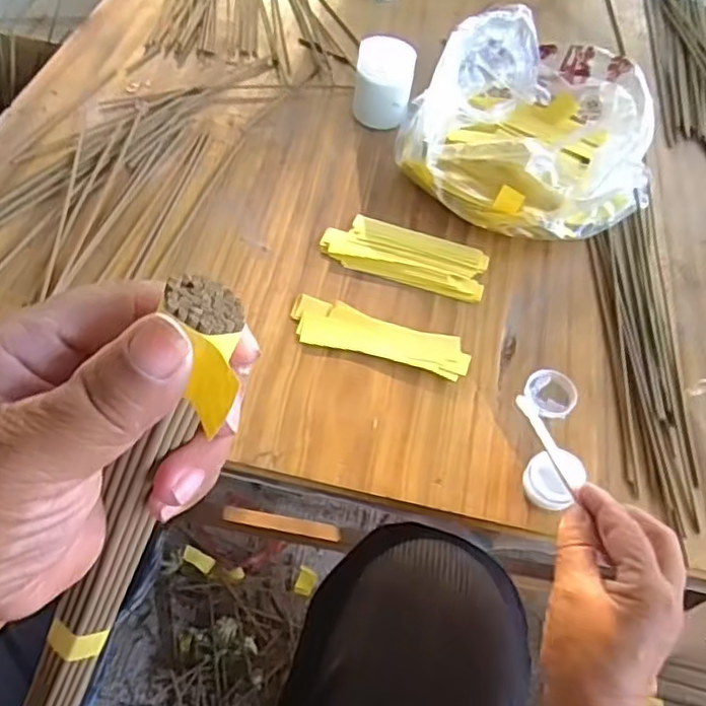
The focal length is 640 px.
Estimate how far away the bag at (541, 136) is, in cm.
59.4
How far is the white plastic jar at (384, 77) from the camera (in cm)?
63.9
